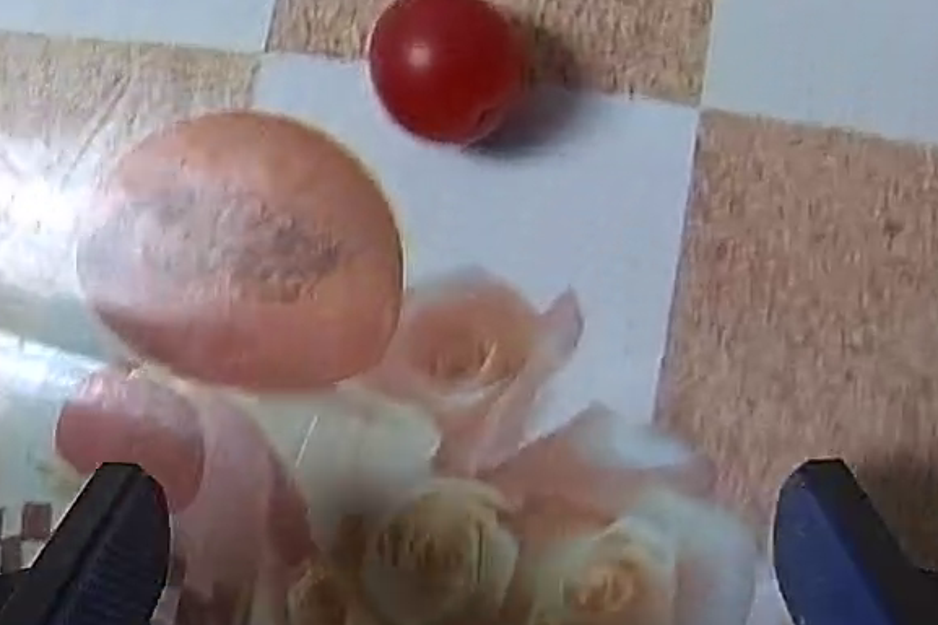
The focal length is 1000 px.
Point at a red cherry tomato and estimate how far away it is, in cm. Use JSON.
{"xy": [442, 52], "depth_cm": 12.8}
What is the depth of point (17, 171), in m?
0.157
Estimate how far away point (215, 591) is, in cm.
14.4
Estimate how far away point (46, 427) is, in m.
0.151
